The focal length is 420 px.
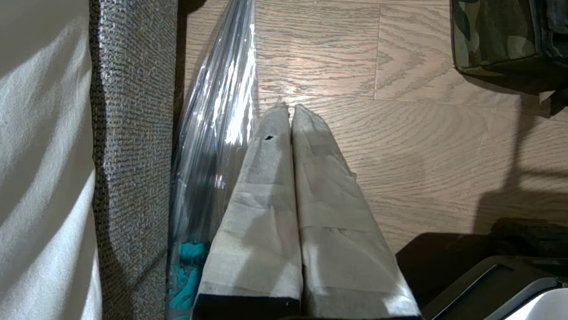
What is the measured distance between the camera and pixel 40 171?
0.179m

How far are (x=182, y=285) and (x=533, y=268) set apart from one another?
0.366m

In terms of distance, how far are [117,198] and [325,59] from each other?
14.86 inches

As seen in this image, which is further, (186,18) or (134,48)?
(186,18)

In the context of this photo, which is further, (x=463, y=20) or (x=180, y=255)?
(x=463, y=20)

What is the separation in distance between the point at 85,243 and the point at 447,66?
0.520 meters

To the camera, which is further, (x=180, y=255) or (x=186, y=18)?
(x=186, y=18)

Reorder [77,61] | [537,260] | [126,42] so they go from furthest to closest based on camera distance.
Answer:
[537,260] > [126,42] > [77,61]

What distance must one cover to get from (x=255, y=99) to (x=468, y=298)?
0.337 m

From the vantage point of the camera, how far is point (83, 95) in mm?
222

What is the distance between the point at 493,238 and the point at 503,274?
236 millimetres

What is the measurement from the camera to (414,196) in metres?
0.599

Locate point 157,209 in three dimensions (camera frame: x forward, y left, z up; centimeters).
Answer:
(39.6, 12.4, -4.8)

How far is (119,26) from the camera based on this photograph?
0.262 metres

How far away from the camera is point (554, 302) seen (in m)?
0.343

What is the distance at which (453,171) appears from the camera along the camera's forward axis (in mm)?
598

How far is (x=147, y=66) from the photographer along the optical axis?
33.2 centimetres

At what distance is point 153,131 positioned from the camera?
1.197 feet

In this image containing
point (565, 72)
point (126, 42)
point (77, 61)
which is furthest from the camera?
point (565, 72)

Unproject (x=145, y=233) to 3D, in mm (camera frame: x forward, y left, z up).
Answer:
(357, 123, -64)

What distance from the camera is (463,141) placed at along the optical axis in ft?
1.950

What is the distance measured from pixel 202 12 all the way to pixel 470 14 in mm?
349

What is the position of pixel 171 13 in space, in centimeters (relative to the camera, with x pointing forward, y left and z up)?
(40.5, 11.6, 14.9)
